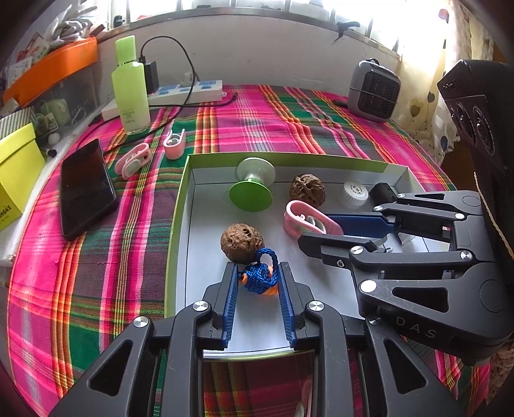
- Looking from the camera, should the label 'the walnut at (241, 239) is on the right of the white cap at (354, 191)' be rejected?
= yes
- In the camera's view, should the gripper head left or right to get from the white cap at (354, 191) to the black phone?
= left
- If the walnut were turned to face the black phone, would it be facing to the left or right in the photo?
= left
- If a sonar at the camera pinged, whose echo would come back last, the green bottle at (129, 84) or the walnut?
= the green bottle
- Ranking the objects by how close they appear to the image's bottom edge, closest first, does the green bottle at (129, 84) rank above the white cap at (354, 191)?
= no
